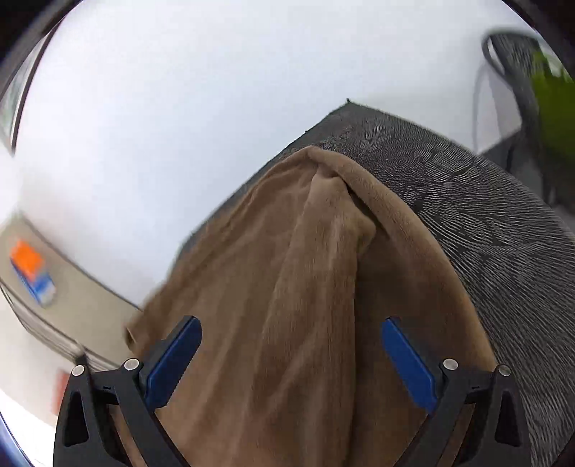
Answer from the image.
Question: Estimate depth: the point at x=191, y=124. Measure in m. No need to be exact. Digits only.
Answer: 0.55

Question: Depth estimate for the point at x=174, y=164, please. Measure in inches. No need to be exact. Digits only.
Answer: 25

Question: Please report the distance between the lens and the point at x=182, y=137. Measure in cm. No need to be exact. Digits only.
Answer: 57

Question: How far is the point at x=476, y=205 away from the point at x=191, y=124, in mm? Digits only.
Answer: 705

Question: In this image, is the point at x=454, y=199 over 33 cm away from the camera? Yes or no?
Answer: No.

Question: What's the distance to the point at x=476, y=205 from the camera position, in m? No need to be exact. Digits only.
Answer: 0.15

